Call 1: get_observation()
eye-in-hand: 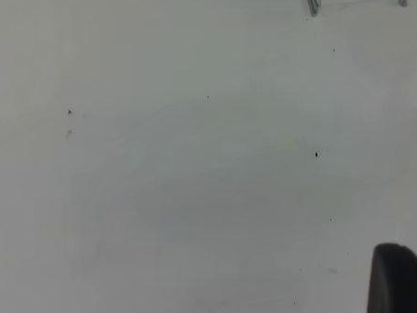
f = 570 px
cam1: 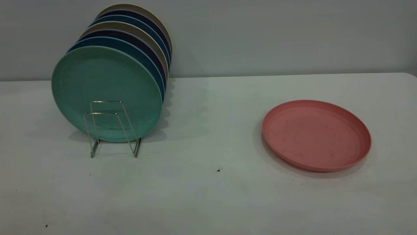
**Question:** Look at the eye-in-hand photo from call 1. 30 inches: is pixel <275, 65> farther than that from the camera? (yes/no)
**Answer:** No

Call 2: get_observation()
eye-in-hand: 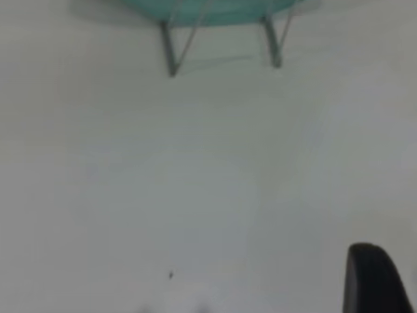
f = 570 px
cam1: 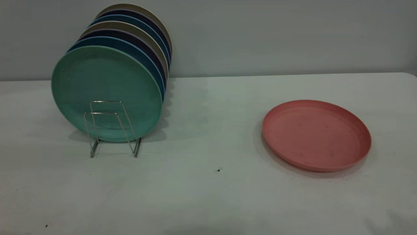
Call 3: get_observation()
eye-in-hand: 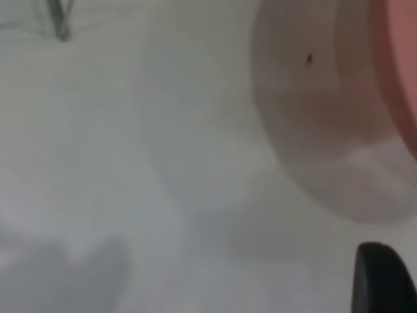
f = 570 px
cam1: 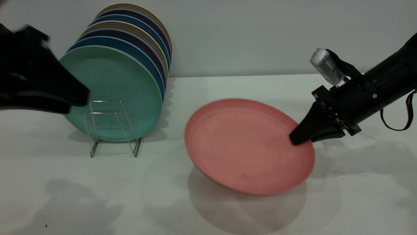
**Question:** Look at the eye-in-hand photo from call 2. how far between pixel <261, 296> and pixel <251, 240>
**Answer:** From pixel <261, 296> to pixel <251, 240> it is 1.6 inches.

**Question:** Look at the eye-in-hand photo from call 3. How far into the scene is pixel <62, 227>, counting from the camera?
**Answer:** The image puts pixel <62, 227> at a depth of 11.7 inches.

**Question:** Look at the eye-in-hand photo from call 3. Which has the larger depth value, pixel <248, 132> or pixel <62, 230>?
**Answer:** Of pixel <248, 132> and pixel <62, 230>, the camera is farther from pixel <248, 132>.

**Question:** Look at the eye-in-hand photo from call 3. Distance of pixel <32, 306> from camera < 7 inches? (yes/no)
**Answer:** No

